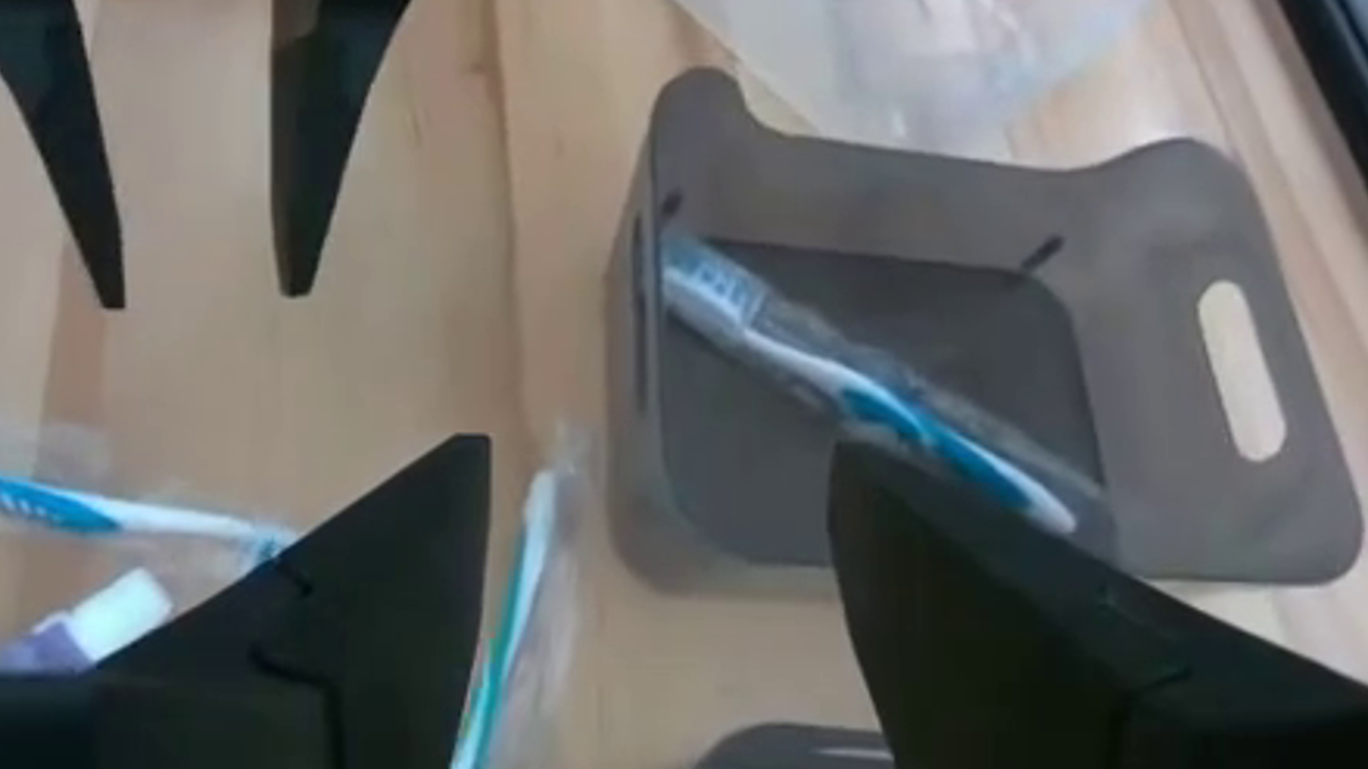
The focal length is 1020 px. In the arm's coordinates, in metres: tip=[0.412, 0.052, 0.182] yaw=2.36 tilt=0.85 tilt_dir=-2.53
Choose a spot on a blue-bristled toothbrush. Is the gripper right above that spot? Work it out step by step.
Blue-bristled toothbrush: pixel (724, 300)
Where the gripper would land: (485, 682)
Gap right in the picture ~ 0.069 m
Gap up in the picture ~ 0.115 m
Picture right, in the arm's axes = (cos(yaw), sin(yaw)) = (cos(2.36), sin(2.36)) = (-0.710, 0.704)
Picture up, in the arm's axes = (-sin(yaw), cos(yaw)) = (-0.704, -0.710)
Move = gap right * picture right + gap up * picture up = 0.069 * (-0.710, 0.704) + 0.115 * (-0.704, -0.710) = (-0.130, -0.033) m
Target = tip + move = (0.412, 0.052) + (-0.130, -0.033) = (0.282, 0.019) m
Length of the move = sqrt((-0.130)**2 + (-0.033)**2) = 0.134 m
Lined up (within 0.02 m)? 0.134 >= 0.02, so no
